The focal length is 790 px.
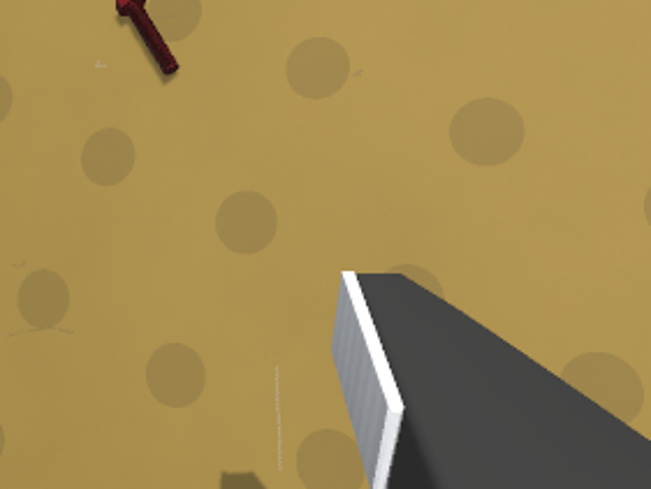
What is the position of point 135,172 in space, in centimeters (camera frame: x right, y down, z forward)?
(-5.2, -1.9, 21.1)

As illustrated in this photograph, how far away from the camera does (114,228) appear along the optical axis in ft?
0.692

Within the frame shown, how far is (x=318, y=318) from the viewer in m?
0.202

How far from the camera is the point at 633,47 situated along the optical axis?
0.638ft

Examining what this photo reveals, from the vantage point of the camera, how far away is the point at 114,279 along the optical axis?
210mm

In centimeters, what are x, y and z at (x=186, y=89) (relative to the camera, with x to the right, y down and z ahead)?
(-3.7, -4.2, 21.0)

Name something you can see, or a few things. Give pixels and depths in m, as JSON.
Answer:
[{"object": "bolt", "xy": [147, 28], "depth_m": 0.207}]

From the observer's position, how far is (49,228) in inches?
8.42

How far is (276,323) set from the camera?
0.203 meters

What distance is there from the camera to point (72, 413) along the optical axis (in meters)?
0.210

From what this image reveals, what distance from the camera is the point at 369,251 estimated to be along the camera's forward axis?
201 millimetres
